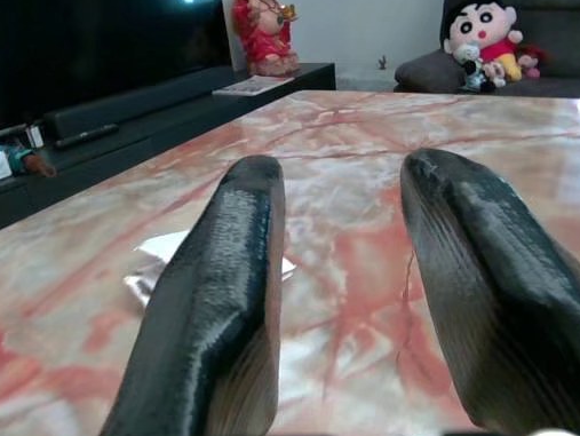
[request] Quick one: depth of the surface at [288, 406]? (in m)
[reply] 0.243 m, roughly.
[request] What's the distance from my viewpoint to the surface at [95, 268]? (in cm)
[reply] It's 39.2 cm away.
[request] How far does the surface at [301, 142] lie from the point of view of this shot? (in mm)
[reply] Roughly 624 mm.
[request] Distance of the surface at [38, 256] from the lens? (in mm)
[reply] 424 mm.
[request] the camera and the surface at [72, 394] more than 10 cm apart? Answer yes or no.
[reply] yes
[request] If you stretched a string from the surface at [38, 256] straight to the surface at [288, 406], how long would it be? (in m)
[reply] Somewhere around 0.296 m.
